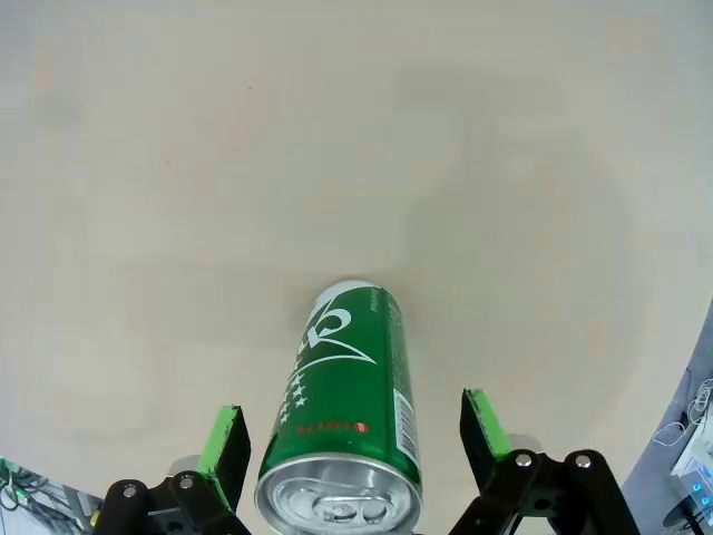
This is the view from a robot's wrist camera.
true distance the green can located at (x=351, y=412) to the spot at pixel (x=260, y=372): 158 mm.
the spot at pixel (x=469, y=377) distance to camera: 233 mm.
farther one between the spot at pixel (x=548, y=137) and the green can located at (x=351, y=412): The spot at pixel (x=548, y=137).
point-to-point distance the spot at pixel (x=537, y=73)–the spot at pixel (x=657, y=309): 152 mm.
